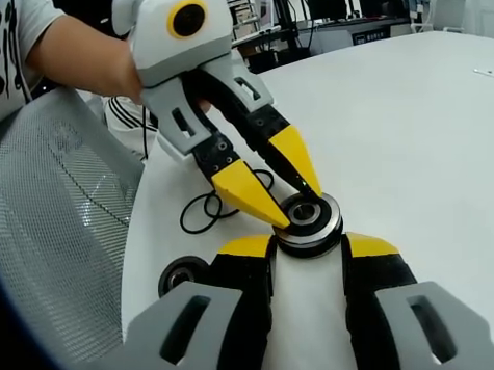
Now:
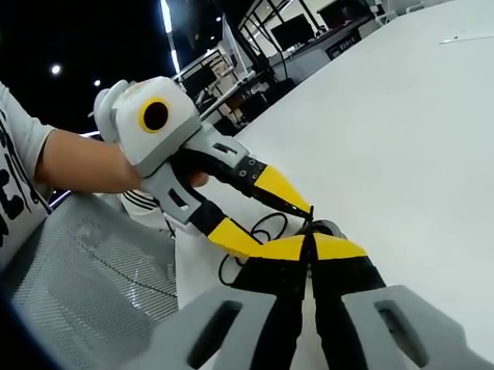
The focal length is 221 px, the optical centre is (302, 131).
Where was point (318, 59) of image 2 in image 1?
[342, 40]
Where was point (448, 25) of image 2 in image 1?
[485, 58]
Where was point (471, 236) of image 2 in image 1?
[466, 262]
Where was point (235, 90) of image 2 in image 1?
[254, 38]
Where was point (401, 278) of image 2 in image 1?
hidden
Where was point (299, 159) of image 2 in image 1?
[303, 124]
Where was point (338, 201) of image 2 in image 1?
[338, 179]
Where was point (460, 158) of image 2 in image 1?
[471, 182]
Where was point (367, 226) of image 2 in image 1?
[364, 216]
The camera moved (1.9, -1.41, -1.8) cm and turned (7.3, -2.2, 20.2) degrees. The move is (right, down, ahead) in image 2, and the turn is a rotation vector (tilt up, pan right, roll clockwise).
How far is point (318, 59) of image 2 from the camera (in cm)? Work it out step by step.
In image 1: (342, 40)
Lens distortion: too large to triangulate
Depth by eye ~ 211.5 cm
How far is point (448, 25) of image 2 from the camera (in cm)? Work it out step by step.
In image 1: (485, 58)
Lens distortion: too large to triangulate
Depth by eye ~ 41.0 cm
